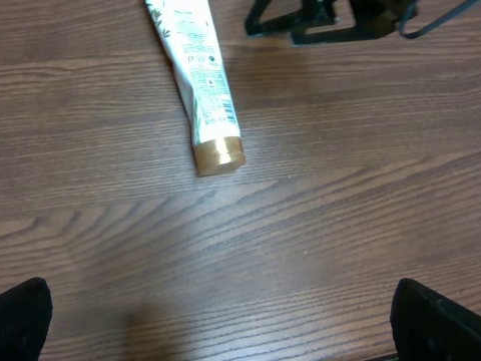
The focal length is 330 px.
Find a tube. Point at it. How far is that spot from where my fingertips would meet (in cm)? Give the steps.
Where the fingertips would meet: pixel (212, 296), depth: about 9.5 cm
Tube: pixel (181, 16), depth: about 33.1 cm
Forward = object depth - fingertip depth = 33.1 - 9.5 = 23.6 cm
Right of the fingertips: about -3.4 cm
Down from the fingertips: about -20.2 cm
Distance = sqrt(forward^2 + right^2 + down^2) = sqrt(23.6^2 + (-3.4)^2 + (-20.2)^2) = 31.2 cm
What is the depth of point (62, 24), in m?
0.35
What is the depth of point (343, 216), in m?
0.36
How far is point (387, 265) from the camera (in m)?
0.36
